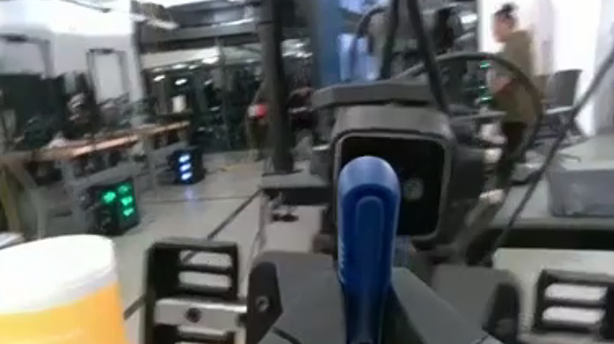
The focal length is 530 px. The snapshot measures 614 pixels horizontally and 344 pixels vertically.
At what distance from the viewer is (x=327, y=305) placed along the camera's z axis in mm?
85

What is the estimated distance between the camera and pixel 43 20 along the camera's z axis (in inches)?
210.26

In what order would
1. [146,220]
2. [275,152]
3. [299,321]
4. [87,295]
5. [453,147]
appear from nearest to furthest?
[299,321] → [453,147] → [87,295] → [275,152] → [146,220]

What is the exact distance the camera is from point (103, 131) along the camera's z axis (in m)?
5.248

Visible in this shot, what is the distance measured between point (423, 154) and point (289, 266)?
0.066 m

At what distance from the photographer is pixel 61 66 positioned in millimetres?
5373

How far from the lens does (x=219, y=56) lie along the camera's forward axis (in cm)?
565.5

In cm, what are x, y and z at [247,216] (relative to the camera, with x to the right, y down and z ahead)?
(-51.2, 38.4, 455.7)

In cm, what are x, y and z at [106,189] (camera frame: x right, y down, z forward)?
(-173.1, 16.0, 459.7)

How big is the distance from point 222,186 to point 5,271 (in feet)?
17.259

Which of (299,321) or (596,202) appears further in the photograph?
(596,202)

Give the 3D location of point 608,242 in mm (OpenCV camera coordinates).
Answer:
(499, 117, 859)

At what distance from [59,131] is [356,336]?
205.33 inches

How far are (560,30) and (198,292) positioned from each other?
5.820m

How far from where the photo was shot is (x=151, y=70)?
18.342 feet

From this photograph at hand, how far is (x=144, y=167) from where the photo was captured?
5600 millimetres

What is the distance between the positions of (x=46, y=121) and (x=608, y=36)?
5.363 meters

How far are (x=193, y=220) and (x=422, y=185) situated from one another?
179.73 inches

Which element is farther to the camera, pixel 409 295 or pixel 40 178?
pixel 40 178

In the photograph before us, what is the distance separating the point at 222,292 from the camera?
210 millimetres

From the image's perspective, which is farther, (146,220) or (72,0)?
(72,0)

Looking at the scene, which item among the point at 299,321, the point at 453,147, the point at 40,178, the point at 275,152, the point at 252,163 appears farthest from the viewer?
the point at 252,163

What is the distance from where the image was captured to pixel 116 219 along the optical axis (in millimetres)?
4595
